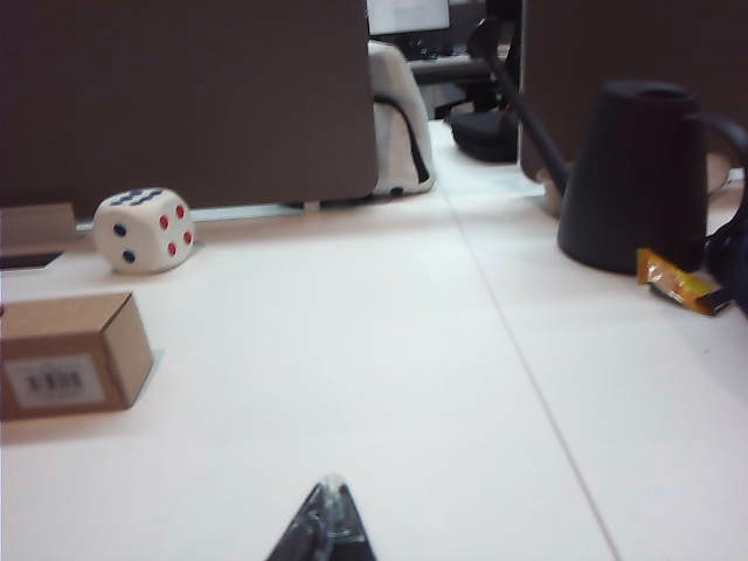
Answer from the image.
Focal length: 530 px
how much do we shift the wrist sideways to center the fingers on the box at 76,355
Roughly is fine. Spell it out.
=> Two hundred five millimetres left
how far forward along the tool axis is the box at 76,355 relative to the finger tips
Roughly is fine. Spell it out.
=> Two hundred nineteen millimetres
